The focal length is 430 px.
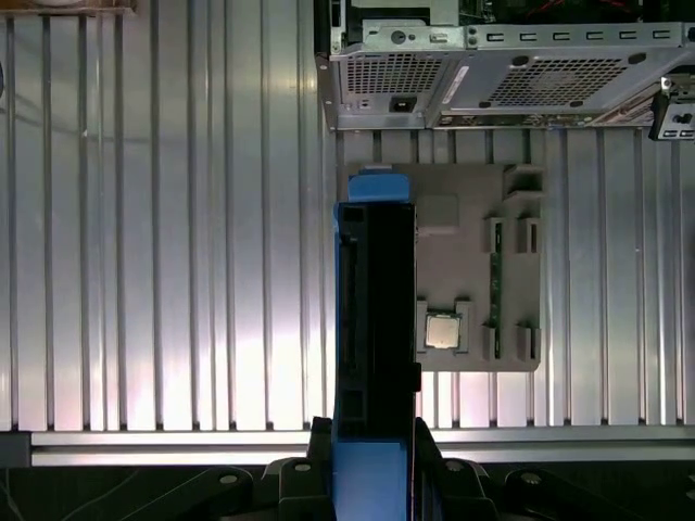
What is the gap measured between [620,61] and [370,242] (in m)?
0.290

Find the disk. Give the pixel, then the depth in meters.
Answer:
(375,315), 0.127 meters

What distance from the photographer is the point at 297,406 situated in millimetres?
462

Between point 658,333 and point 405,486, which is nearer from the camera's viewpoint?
point 405,486

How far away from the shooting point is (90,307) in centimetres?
46.3

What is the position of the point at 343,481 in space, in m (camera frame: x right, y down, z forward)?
(-0.001, 0.062, 0.123)

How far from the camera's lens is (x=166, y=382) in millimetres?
464

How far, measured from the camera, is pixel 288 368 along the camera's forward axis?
1.514ft

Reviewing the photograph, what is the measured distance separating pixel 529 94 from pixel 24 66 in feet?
1.707

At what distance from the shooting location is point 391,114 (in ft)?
1.416

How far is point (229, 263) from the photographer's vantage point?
0.461 meters

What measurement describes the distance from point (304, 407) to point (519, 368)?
230 millimetres

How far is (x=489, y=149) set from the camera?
455 mm

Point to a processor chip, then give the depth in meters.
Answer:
[441,331], 0.437 meters

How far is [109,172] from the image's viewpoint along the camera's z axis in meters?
0.461

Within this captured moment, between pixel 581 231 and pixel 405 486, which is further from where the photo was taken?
pixel 581 231

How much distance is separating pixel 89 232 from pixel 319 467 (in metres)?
0.454

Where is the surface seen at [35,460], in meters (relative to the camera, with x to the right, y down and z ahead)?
(-0.342, 0.214, 0.465)

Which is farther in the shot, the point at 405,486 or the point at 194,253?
the point at 194,253
